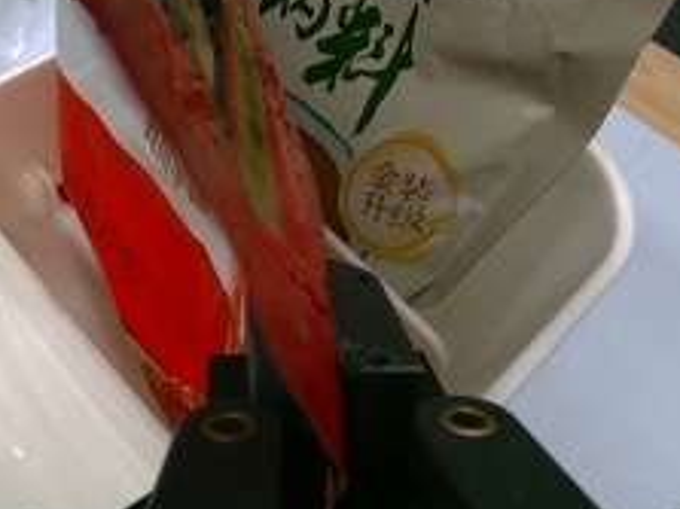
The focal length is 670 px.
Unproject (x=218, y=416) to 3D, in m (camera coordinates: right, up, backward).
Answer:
(-0.013, -0.018, -0.071)

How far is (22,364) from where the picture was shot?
17.8 cm

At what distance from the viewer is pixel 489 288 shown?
144 mm

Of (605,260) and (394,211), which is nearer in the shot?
(605,260)

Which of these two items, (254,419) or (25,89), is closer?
(254,419)

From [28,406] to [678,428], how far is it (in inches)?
7.69

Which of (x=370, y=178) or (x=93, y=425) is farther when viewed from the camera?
(x=93, y=425)

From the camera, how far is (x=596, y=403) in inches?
8.54

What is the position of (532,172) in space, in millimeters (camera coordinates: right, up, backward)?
(35, 15, -129)

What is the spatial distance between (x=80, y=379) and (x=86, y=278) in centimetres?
3.2

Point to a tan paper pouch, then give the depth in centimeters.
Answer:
(458,44), 13.1 centimeters

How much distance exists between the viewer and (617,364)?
0.23 metres

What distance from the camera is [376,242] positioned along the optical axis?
154mm

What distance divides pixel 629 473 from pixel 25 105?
20.5 cm

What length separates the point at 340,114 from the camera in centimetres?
15.2

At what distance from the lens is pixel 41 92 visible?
0.18 m

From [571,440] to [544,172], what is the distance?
0.370 feet

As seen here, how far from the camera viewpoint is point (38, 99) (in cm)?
17.6
